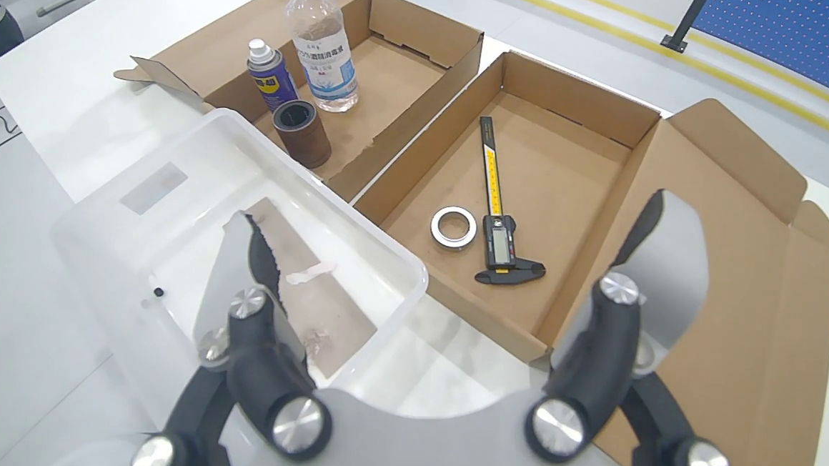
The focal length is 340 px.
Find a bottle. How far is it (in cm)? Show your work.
Pixel: (316, 20)
Endpoints: (294, 43), (344, 30)
Size in pixels = √((344 - 294)² + (43 - 30)²) = 52 px
Actual size ≈ 6.0 cm
Distance from the camera = focal length × actual size / size in pixels = 340 × 6.0 / 52 = 39.2 cm
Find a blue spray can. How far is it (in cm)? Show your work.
Pixel: (269, 72)
Endpoints: (254, 80), (285, 64)
Size in pixels = √((285 - 254)² + (80 - 64)²) = 35 px
Actual size ≈ 4.3 cm
Distance from the camera = focal length × actual size / size in pixels = 340 × 4.3 / 35 = 41.8 cm
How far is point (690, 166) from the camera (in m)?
0.38
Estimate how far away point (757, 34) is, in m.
1.72
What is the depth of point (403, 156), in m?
0.37
